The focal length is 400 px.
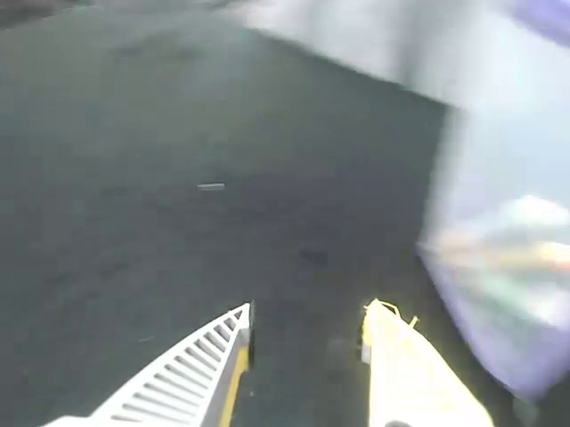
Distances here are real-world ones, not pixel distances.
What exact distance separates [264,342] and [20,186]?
0.21 meters

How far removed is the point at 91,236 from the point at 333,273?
0.558 feet

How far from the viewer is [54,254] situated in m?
0.27

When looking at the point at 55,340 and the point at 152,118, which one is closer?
the point at 55,340

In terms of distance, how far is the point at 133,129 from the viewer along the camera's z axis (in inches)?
13.49

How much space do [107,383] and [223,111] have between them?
0.24 meters

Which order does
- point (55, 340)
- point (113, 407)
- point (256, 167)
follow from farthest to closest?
point (256, 167)
point (55, 340)
point (113, 407)

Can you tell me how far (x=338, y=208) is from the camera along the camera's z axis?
0.32 metres

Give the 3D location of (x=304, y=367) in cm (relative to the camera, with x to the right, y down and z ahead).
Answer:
(1.7, 9.6, 24.6)

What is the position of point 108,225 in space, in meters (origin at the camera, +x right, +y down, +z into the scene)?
(-0.118, 0.012, 0.286)

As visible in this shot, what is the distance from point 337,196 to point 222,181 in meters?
0.09

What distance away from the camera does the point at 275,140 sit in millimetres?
357

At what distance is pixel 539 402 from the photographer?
0.834 ft

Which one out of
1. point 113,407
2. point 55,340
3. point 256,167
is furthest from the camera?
point 256,167

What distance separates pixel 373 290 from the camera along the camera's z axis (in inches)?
11.11

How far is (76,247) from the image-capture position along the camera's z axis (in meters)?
0.27

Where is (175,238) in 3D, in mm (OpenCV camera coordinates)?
(-71, 21, 287)

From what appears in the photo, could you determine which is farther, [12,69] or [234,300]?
[12,69]

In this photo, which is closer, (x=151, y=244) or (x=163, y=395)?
(x=163, y=395)

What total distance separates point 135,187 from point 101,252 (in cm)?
5.8

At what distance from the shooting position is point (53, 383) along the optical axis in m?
0.22

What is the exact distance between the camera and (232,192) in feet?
1.04
